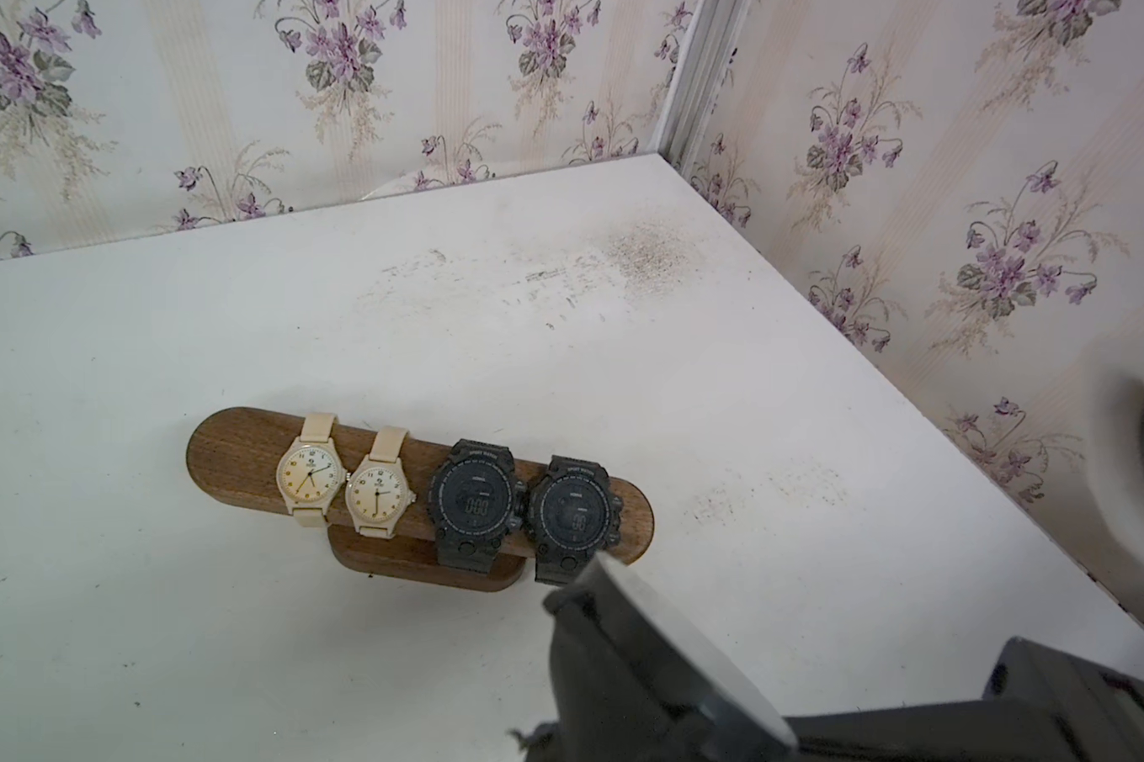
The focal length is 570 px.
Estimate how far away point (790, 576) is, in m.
0.424
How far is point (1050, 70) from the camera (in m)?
0.468
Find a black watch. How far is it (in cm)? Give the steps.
Location: (574, 510)
Endpoints: (528, 518), (619, 525)
Span in the image = sqrt((619 - 528)**2 + (525 - 518)**2) = 91 px
Real span ~ 5.0 cm
Depth = focal length * real span / span in the image = 570 * 5.0 / 91 = 31.3 cm
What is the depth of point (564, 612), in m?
0.085
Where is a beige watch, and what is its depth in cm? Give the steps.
Location: (377, 486)
Endpoints: (357, 467), (413, 500)
Span in the image = sqrt((413 - 357)**2 + (500 - 467)**2) = 65 px
Real span ~ 3.3 cm
Depth = focal length * real span / span in the image = 570 * 3.3 / 65 = 28.9 cm
